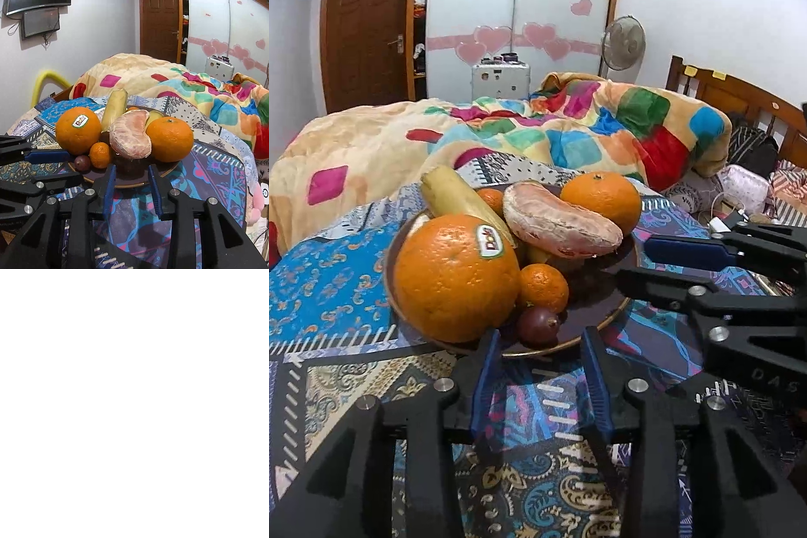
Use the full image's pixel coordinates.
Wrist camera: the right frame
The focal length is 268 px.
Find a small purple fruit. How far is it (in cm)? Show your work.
Position in the image: (537, 324)
Edges: (516, 326), (559, 330)
Apparent size = √((559 − 516)² + (330 − 326)²) = 43 px
Physical size ≈ 2.2 cm
Distance = focal length × physical size ÷ apparent size = 268 × 2.2 ÷ 43 = 13.7 cm
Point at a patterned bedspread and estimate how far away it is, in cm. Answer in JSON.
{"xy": [324, 291], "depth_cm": 17.4}
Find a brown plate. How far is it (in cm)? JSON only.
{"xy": [606, 318], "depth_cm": 15.0}
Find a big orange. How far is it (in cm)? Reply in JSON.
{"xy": [455, 278], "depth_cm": 11.1}
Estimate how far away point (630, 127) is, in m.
0.621
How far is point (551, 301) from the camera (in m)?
0.149
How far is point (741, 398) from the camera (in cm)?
12.8
